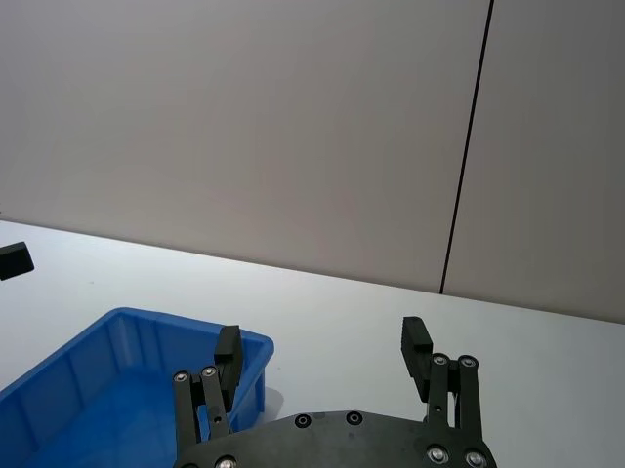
What's the camera's distance to the point at <180, 270>? A rough figure will do. 24 inches.
What's the camera's distance to the point at <135, 312>? A rough figure will do. 15 inches.
What's the camera's distance to the point at <467, 282>? A rough figure will do. 22 inches.
What's the camera's distance to the point at <112, 134>? A rough figure will do. 25 inches.
